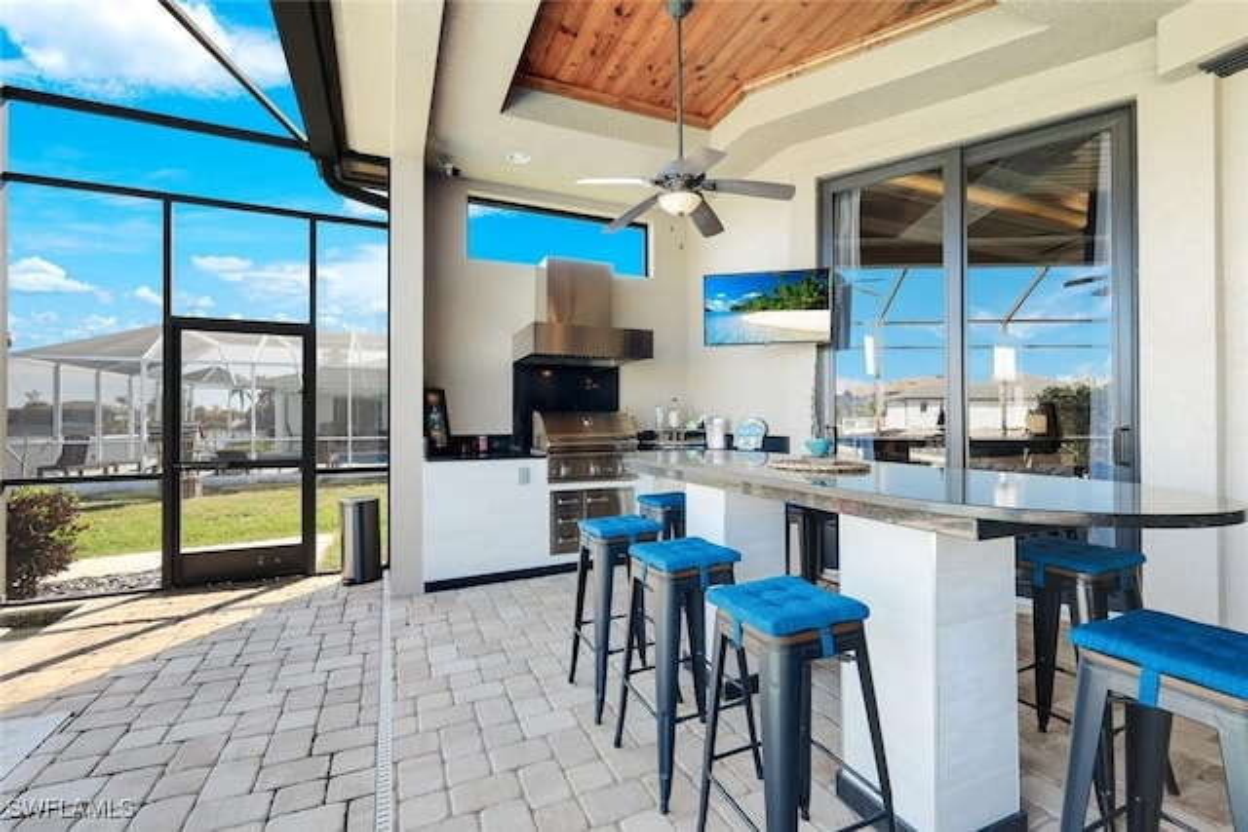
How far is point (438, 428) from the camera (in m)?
4.418
